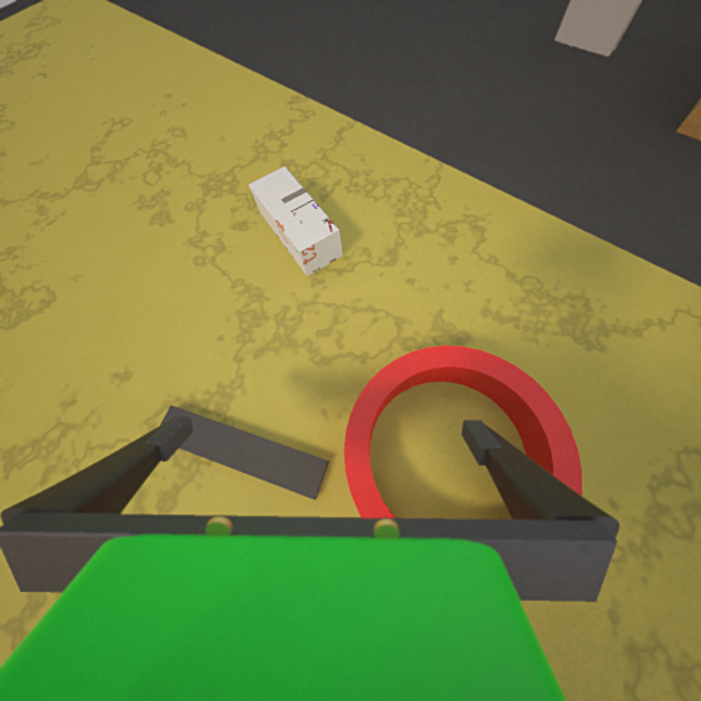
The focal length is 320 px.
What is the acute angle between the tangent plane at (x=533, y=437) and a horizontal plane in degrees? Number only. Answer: 90
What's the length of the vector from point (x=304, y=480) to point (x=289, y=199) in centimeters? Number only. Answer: 16.4
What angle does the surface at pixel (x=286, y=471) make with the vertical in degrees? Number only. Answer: 90
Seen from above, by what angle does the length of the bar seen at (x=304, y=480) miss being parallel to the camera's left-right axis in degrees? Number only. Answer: 18
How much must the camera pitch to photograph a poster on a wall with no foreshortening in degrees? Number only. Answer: 67
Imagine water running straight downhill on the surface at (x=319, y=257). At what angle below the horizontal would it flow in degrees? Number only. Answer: 90
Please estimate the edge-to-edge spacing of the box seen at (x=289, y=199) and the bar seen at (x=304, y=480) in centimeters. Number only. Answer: 10.1
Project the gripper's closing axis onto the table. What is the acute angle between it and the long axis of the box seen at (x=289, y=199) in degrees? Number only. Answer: 56
